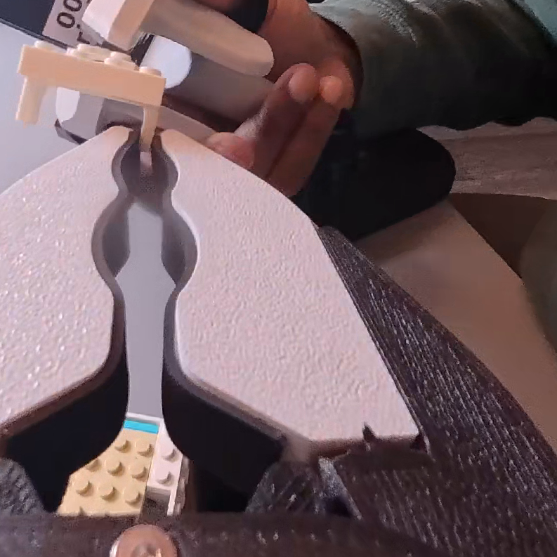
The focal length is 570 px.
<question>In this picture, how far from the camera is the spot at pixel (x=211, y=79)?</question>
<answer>7.9 in</answer>
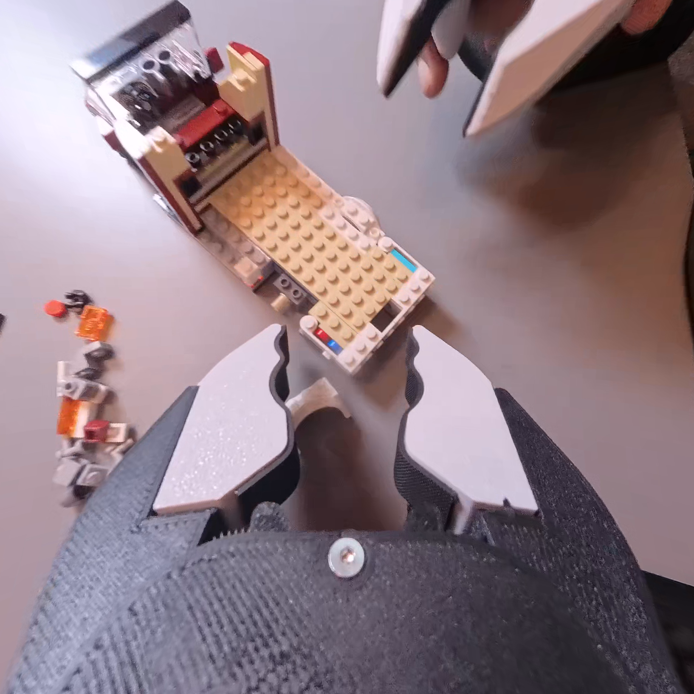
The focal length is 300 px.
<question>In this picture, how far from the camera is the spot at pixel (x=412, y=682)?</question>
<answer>1.5 in</answer>
